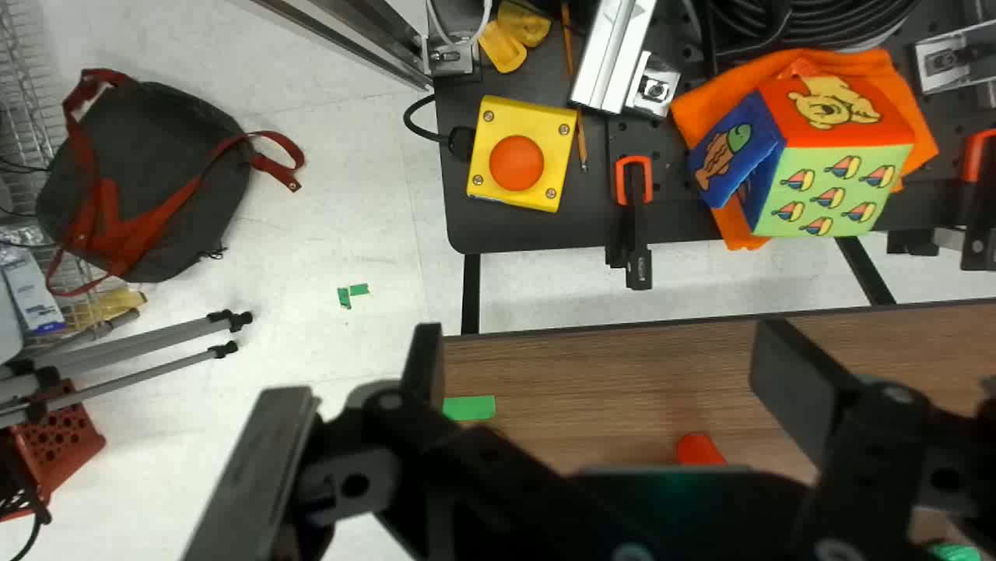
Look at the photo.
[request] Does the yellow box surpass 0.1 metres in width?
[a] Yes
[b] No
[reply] b
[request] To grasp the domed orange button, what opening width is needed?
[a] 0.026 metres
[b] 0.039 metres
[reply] b
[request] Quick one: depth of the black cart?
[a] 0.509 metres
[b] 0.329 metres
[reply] a
